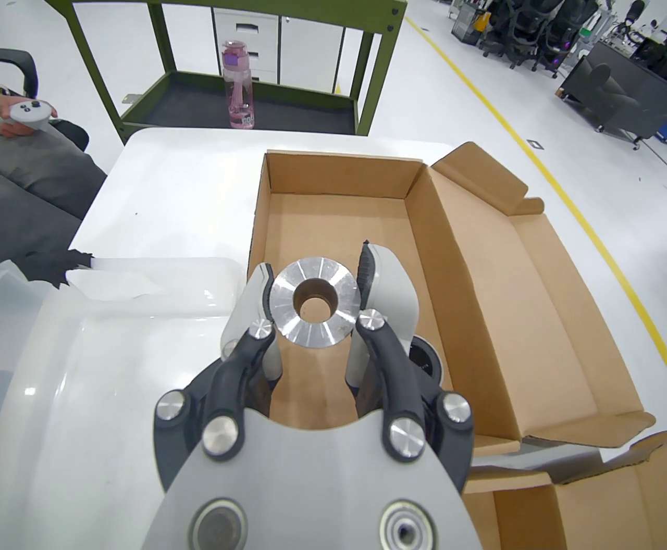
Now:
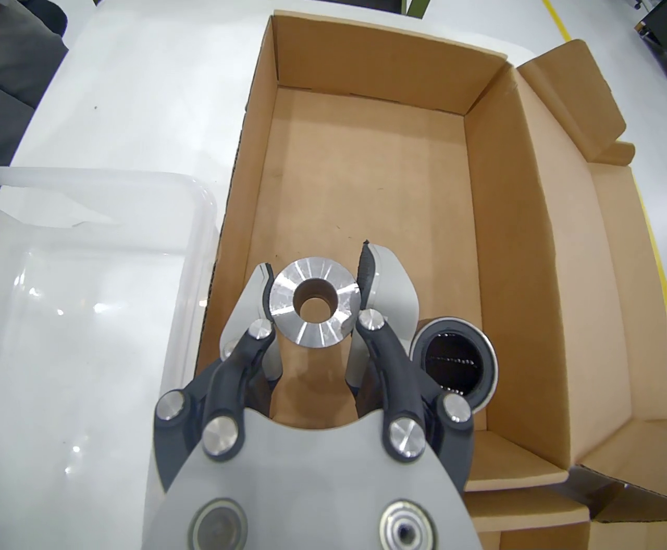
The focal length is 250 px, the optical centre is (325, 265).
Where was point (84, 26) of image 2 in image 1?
[119, 154]
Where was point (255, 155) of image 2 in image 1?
[260, 241]
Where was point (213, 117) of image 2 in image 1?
[225, 217]
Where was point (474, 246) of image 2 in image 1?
[426, 288]
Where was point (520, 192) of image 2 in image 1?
[445, 246]
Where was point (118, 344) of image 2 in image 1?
[154, 391]
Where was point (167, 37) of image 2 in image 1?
[187, 162]
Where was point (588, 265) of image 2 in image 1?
[508, 289]
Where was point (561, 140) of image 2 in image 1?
[475, 206]
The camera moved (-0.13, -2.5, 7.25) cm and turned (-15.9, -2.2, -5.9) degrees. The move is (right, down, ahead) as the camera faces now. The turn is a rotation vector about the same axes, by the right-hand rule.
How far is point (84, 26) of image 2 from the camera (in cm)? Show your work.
Same point in image 1: (119, 154)
Lens distortion: too large to triangulate
Estimated depth ≈ 25.9 cm
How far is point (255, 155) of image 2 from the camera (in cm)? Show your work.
Same point in image 1: (260, 241)
Lens distortion: small
With the camera's turn undone = (260, 241) rotated by (15.9, 2.2, 5.9) degrees = (273, 161)
Parallax in x = 273 - 255 = 18 px
Pixels from centre = 273 - 325 = -52 px
Depth = (focal length · move right - pixels from centre · move ahead) / parallax = (250 · (-0.13) - (-52) · 7.25) / 18 = (-32.5 - (-377)) / 18 = 344.5 / 18 = 19.1 cm
